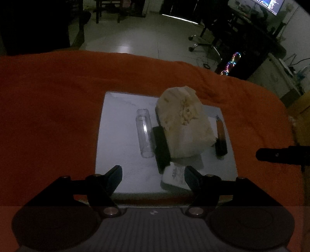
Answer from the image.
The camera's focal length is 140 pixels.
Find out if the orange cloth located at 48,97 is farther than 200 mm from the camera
Yes.
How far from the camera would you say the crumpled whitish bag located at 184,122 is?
27.9 cm.
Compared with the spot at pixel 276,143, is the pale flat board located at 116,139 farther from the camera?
No.
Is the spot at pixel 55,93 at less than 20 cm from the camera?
No.
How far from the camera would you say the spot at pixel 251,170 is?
38.4 cm.
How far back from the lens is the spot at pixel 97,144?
29.5 cm.
